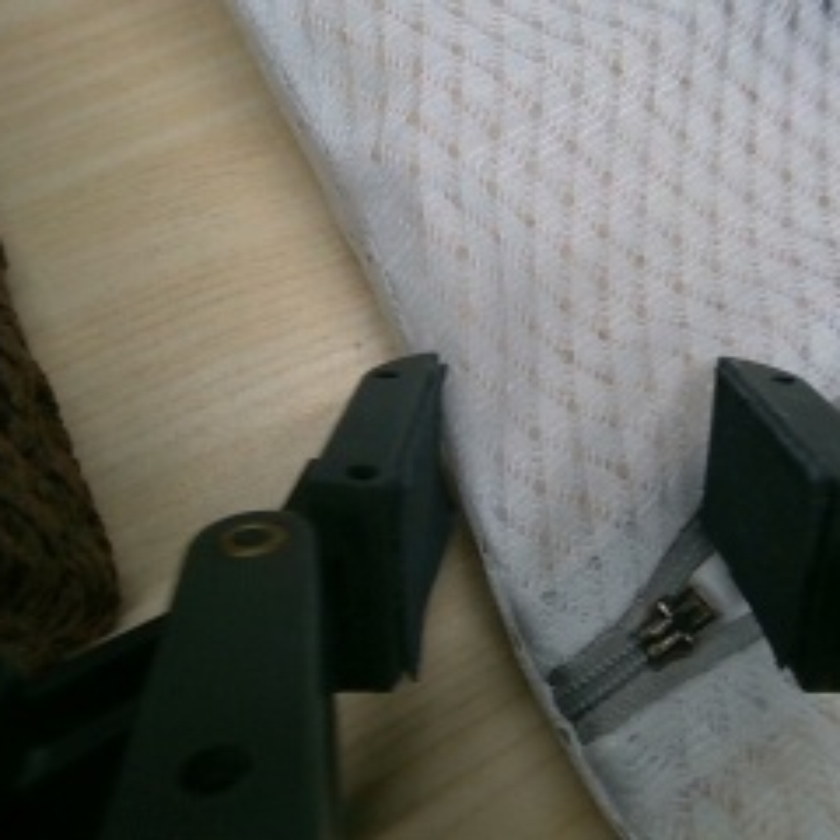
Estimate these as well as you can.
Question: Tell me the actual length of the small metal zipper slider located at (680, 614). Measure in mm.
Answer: 10

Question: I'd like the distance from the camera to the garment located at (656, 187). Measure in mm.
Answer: 118

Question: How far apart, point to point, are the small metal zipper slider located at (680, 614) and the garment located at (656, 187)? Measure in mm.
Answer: 65

